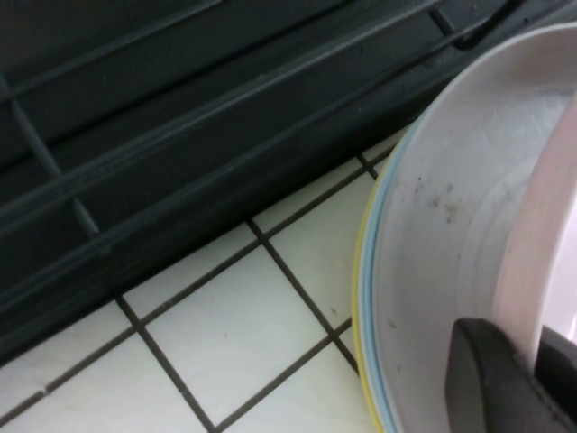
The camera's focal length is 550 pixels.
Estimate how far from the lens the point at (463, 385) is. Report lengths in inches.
4.1 in
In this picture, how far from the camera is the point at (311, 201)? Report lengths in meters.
0.192 m
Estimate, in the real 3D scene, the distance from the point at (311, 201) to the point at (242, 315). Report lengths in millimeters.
46 mm
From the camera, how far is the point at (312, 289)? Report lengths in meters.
0.185 m
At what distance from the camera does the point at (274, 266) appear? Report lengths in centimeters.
18.5 cm
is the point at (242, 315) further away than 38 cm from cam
no
